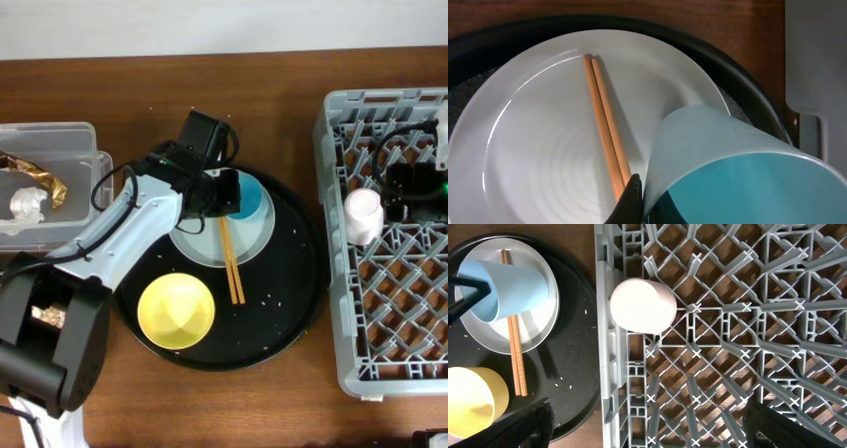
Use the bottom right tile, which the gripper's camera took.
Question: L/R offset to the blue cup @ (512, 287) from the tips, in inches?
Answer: left: 7 in

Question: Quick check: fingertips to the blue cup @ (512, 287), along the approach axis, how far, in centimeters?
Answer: ~19 cm

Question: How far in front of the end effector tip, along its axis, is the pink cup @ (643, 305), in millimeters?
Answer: ~139 mm

